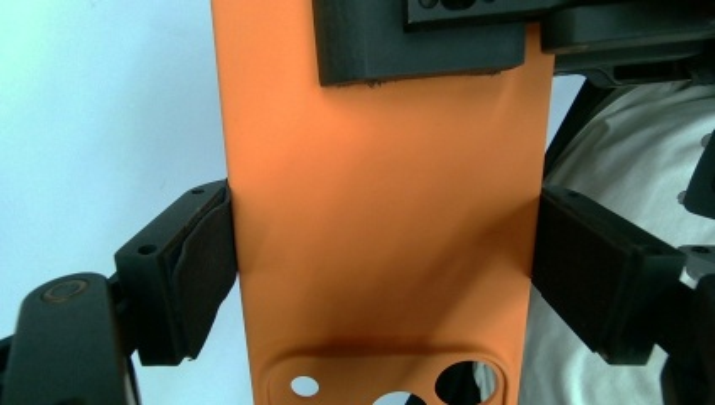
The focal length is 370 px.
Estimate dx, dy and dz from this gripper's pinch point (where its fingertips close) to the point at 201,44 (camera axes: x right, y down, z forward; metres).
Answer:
(-0.090, -0.083, 0.076)

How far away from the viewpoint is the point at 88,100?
0.18m

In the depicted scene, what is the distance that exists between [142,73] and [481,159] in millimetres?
181

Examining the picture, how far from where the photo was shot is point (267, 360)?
0.09 meters

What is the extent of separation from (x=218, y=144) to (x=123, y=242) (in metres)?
0.07

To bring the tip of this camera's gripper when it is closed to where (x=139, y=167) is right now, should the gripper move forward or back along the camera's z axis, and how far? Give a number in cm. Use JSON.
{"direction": "forward", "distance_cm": 8.0}

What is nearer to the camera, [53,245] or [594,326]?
[594,326]

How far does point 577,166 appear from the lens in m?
0.28

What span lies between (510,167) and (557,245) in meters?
0.02

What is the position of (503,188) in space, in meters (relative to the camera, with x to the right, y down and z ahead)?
(0.032, -0.003, 0.081)

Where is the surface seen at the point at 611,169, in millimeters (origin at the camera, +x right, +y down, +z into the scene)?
(182, -24, 260)

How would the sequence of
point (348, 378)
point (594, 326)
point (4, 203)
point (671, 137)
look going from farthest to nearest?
point (671, 137) → point (4, 203) → point (348, 378) → point (594, 326)

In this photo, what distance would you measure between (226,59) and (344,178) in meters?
0.04

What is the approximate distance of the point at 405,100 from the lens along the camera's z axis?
3.02 inches

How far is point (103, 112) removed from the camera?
0.603 ft

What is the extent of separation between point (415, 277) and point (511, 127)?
0.129 ft

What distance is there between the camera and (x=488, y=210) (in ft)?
0.27

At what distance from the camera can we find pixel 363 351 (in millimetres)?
88

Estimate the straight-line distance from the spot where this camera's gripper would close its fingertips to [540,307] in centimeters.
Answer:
21.3

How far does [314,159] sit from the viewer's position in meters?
0.08

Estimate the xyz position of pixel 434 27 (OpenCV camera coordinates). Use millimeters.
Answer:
(14, -32, 67)

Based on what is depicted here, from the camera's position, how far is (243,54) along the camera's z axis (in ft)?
0.25

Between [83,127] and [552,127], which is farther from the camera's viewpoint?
[552,127]

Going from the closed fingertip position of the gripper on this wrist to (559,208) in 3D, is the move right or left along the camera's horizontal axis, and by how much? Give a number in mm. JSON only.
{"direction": "right", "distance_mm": 33}

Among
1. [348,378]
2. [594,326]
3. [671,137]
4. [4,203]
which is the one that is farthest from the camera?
[671,137]

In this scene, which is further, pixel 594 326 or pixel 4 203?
pixel 4 203
